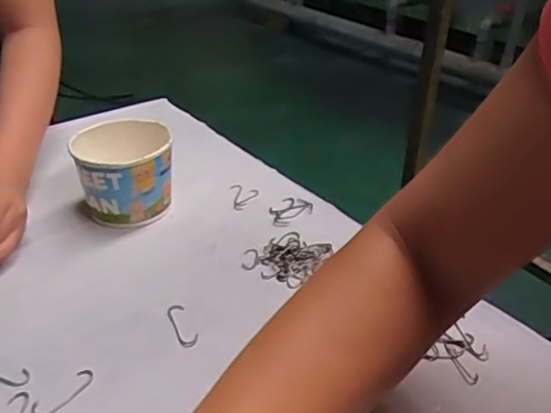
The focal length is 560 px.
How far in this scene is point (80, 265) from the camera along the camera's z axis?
0.467 m

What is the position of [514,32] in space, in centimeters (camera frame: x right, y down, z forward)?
(110.5, -80.5, 257.6)

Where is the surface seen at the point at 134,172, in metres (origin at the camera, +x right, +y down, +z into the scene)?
(-0.124, -0.030, 0.490)

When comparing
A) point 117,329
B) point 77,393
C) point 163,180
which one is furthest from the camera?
point 163,180

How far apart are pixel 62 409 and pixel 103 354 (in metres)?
0.048

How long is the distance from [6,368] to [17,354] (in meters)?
0.012

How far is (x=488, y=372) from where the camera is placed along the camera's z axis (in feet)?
1.268

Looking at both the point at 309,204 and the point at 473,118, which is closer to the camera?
the point at 473,118

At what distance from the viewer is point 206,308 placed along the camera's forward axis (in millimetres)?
431

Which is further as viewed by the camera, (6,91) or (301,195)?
(6,91)

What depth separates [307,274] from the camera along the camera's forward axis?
0.472m

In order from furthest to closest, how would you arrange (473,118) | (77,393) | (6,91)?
(6,91) → (77,393) → (473,118)

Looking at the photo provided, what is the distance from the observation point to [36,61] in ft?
2.168

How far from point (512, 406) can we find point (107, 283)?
31.0 cm

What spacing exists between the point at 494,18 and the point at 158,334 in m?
2.656

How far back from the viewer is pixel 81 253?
484 mm

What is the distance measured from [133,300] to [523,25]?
2645mm

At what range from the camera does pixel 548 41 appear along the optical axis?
23.7cm

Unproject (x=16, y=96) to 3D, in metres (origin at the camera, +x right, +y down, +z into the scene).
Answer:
(-0.310, -0.131, 0.666)

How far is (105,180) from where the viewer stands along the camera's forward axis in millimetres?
490

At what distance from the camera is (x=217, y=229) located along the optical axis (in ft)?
1.715

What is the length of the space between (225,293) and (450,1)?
0.751 metres

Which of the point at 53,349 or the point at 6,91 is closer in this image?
the point at 53,349
